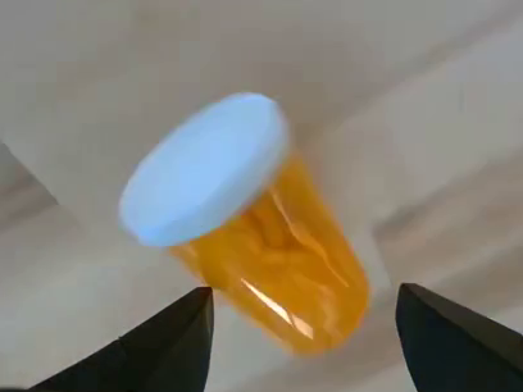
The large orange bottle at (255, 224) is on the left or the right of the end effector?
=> left
